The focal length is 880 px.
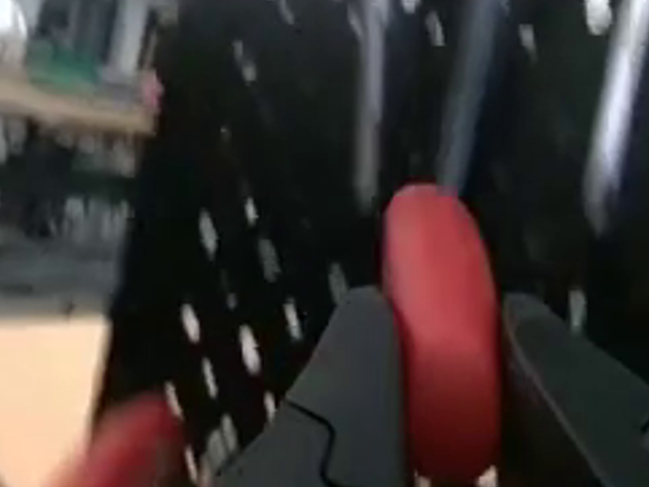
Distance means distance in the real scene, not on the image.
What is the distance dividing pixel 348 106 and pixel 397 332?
138mm

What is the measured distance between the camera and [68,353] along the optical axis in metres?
1.04

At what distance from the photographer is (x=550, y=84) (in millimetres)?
182

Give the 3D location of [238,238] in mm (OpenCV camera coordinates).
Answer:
(-24, -2, 249)

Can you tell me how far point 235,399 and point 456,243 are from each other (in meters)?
0.15

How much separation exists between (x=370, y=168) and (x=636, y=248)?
0.240ft

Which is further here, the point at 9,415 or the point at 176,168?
the point at 9,415

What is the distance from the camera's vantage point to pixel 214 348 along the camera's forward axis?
9.96 inches

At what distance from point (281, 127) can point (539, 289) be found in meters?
0.09

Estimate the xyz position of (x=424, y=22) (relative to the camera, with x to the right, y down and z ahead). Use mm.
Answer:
(24, -53, 207)

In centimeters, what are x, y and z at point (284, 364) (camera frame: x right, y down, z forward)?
(-1.0, 3.1, 23.3)

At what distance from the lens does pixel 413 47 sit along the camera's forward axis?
0.21 m

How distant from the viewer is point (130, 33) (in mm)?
4145

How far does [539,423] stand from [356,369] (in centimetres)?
1.7

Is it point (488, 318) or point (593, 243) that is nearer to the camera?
point (488, 318)

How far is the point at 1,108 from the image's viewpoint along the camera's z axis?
2.18 m

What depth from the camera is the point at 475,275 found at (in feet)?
0.34

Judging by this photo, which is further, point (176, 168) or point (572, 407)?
point (176, 168)

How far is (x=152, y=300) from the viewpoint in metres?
0.27

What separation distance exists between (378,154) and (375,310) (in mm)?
122

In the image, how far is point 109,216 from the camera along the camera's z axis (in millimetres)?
3284

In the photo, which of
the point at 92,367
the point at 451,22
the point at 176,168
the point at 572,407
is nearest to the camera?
the point at 572,407

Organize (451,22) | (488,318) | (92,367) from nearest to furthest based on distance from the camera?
1. (488,318)
2. (451,22)
3. (92,367)
